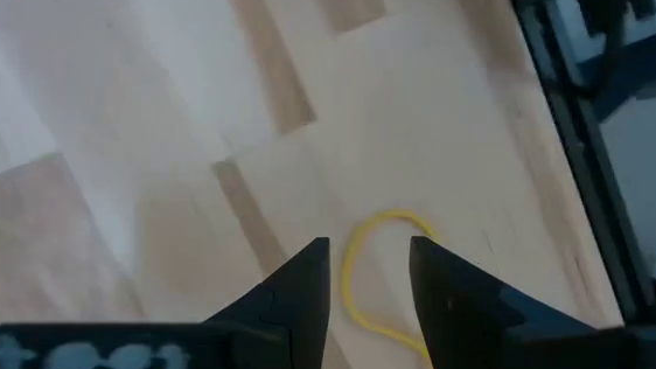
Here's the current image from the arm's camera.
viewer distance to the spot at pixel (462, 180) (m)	0.162
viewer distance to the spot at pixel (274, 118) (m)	0.147
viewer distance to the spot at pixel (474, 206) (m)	0.164
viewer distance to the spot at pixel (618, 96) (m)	0.167
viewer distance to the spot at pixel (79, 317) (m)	0.137
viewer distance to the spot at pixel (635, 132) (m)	0.174
